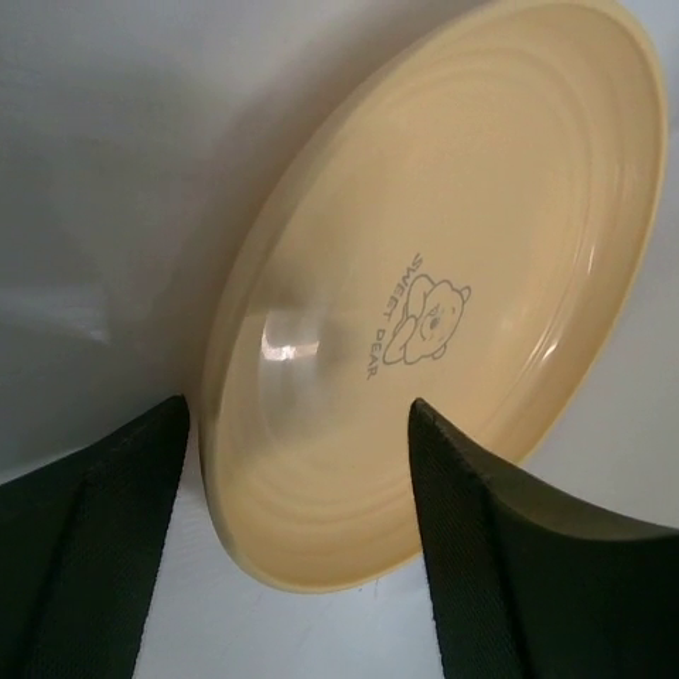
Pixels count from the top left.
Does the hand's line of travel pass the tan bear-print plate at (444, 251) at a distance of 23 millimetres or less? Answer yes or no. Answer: No.
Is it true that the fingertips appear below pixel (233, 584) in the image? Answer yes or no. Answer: No.
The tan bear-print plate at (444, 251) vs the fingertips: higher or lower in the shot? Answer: Higher.
